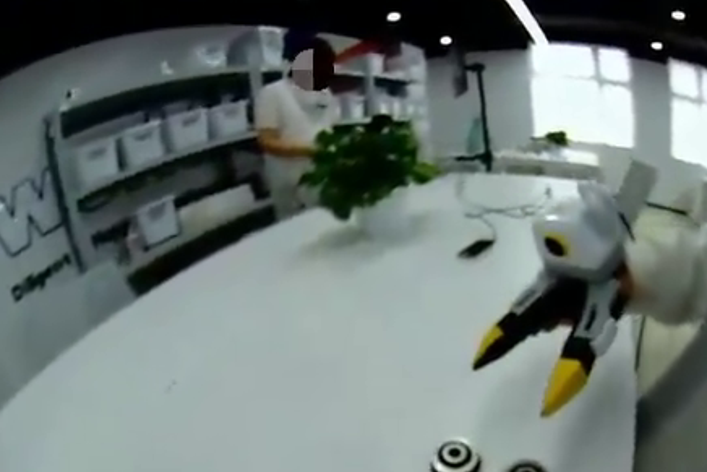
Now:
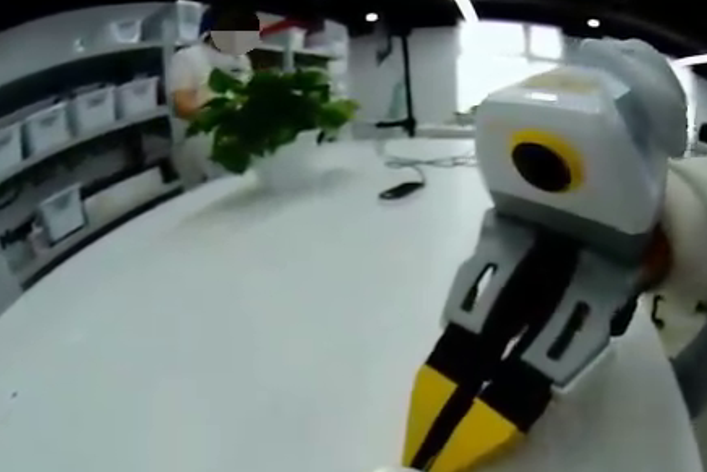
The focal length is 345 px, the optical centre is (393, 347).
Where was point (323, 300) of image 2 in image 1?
[420, 342]
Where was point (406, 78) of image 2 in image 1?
[482, 114]
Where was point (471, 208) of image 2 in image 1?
[528, 268]
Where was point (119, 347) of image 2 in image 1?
[273, 359]
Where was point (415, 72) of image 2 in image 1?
[491, 100]
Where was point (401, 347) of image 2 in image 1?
[465, 377]
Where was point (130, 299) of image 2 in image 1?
[270, 322]
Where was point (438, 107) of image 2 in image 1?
[514, 132]
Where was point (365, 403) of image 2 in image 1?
[443, 405]
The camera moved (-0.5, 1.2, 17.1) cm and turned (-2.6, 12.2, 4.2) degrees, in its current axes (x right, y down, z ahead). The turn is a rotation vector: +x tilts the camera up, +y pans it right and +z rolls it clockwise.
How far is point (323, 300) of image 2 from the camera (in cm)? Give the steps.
Same point in image 1: (420, 342)
Lens distortion: small
With the camera's turn undone = (420, 342) rotated by (2.6, -12.2, -4.2) degrees = (345, 327)
Shift in y = 327 − 300 = 27 px
Pixels from centre = 327 − 347 = -20 px
Depth = (focal length × move down − pixels from centre × move ahead) / shift = (345 × 1.2 − (-20) × 17.1) / 27 = (414 − (-342)) / 27 = 756 / 27 = 28.0 cm
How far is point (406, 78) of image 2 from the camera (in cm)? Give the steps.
Same point in image 1: (482, 114)
Lens distortion: too large to triangulate
Depth ≈ 155.7 cm
